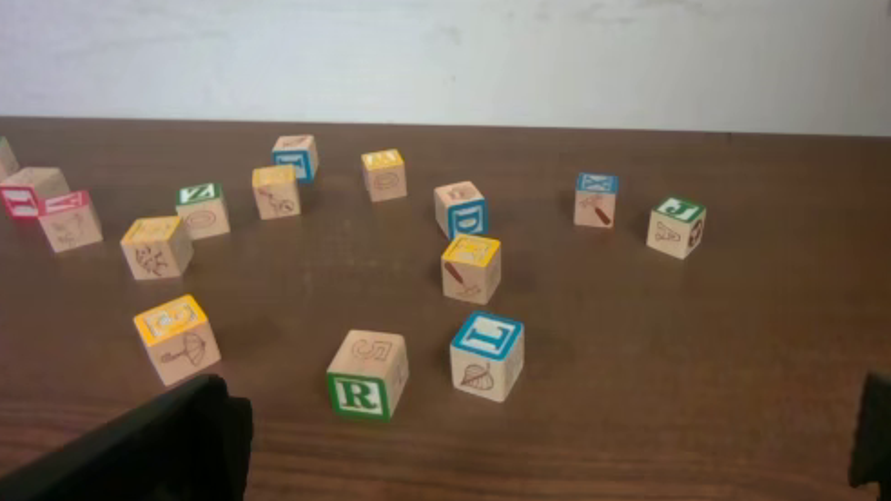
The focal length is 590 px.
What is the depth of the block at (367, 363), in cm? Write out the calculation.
Actual size ~ 4.3 cm
Opposite edges: (364, 419), (370, 332)
Size in the image = sqrt((370 - 364)**2 + (419 - 332)**2) = 87 px
Distance from the camera = focal length * actual size / size in the image = 590 * 4.3 / 87 = 29.2 cm
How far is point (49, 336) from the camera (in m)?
0.349
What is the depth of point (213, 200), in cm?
43.4
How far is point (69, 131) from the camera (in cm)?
61.4
